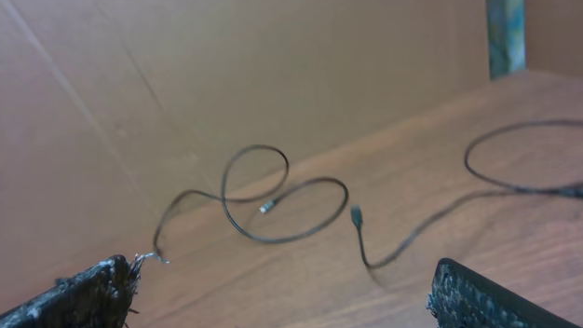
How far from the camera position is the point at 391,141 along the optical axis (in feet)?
2.00

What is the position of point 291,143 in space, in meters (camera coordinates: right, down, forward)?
(0.001, -0.044, 0.666)

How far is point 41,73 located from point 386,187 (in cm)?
65.1

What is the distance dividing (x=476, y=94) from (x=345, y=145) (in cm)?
29.6

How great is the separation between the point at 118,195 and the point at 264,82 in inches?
16.07

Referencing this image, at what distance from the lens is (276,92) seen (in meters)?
0.61

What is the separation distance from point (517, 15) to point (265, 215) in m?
0.65

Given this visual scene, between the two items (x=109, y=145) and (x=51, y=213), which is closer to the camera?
(x=109, y=145)

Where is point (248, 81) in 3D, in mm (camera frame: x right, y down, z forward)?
(-86, -164, 598)

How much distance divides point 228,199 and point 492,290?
0.62 m

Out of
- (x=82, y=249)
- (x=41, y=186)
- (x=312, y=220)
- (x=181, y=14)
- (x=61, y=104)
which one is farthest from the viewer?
(x=82, y=249)

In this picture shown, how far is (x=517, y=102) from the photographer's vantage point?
559 mm

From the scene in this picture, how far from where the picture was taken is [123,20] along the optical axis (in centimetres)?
52.3

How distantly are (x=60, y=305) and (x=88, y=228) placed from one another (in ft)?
2.50

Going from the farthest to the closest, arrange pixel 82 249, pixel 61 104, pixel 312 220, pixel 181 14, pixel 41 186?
pixel 82 249 > pixel 41 186 > pixel 61 104 > pixel 181 14 > pixel 312 220

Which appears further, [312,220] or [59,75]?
[59,75]

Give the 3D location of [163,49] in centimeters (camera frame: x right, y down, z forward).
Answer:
(-23.8, -21.2, 55.4)

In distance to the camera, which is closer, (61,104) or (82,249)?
(61,104)

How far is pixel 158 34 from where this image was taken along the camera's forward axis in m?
0.54

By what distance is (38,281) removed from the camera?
2.225 ft

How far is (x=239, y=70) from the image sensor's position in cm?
58.7

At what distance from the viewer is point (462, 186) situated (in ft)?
1.43

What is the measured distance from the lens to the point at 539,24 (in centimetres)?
58.4
